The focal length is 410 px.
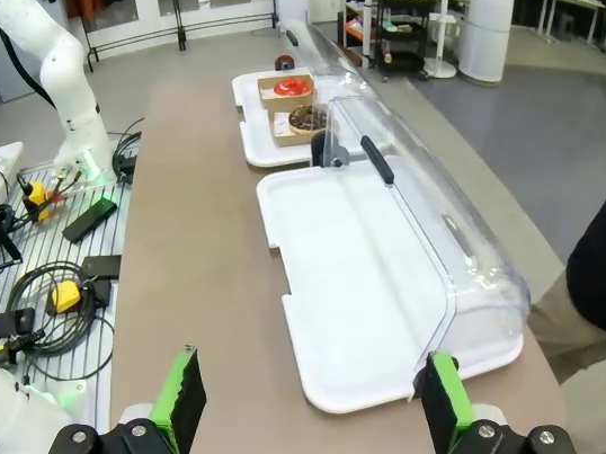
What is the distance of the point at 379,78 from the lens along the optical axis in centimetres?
319.8

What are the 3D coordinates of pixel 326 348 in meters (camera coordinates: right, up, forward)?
(0.030, -0.157, 0.512)

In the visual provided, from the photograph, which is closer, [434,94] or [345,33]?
[434,94]

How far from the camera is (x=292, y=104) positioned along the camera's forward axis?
97.8 cm

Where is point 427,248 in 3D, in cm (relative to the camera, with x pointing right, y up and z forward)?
(12.3, -2.0, 39.3)

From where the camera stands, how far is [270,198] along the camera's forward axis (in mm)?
722

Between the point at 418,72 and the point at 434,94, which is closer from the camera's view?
the point at 434,94

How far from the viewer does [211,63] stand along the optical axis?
350.5cm

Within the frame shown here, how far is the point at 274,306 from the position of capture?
57.8cm

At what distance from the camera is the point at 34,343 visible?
0.66 m

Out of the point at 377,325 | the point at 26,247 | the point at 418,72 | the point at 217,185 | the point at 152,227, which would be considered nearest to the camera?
the point at 377,325

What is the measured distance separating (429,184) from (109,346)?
2.041ft

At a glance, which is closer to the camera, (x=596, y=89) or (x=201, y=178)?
(x=201, y=178)

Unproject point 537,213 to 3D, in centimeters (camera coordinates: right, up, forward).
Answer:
(129.2, 8.8, 200.0)

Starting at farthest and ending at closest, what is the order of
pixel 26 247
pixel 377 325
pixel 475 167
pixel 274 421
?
1. pixel 475 167
2. pixel 26 247
3. pixel 377 325
4. pixel 274 421

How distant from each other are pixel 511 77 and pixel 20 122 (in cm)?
460.9

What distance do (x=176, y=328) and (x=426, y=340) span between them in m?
0.35

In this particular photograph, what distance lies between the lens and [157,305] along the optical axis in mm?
582

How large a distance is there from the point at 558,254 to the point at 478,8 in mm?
2246

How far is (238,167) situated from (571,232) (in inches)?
75.63

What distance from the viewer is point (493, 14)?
2.81 meters

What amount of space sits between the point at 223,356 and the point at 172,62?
3752 mm

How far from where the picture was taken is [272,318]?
0.56 meters
